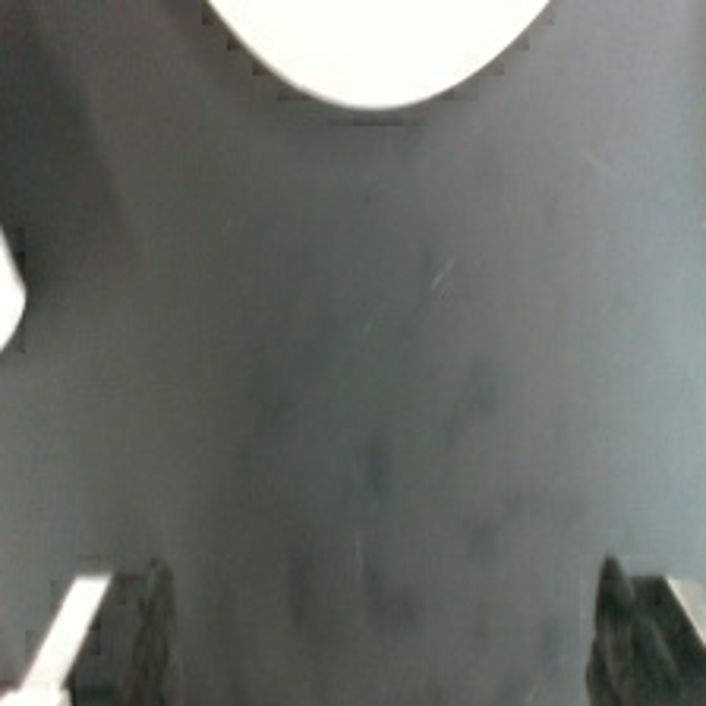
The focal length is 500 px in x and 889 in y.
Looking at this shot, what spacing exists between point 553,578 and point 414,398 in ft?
0.219

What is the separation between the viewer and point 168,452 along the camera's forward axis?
200 millimetres

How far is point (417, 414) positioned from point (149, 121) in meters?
0.121

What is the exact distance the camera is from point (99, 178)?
19.5 cm

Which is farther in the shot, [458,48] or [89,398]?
[89,398]

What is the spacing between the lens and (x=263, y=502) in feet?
0.653

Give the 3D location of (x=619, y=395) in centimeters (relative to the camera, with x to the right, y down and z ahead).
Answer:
(9.7, 1.0, 18.6)

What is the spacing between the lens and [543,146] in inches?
7.16

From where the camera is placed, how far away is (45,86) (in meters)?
0.194

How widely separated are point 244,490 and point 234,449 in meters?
0.010

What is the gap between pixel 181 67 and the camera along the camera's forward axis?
0.622 ft

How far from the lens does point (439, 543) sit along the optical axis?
0.195 metres

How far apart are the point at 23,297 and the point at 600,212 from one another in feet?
0.730

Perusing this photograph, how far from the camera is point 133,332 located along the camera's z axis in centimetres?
19.7

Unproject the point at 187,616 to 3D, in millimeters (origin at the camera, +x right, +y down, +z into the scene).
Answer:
(-70, 62, 204)

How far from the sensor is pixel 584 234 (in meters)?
0.183

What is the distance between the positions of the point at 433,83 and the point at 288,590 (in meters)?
0.123

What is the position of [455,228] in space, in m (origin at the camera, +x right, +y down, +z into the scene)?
(0.036, -0.025, 0.186)

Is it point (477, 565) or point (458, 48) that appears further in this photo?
point (477, 565)

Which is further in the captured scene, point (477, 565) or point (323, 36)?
point (477, 565)
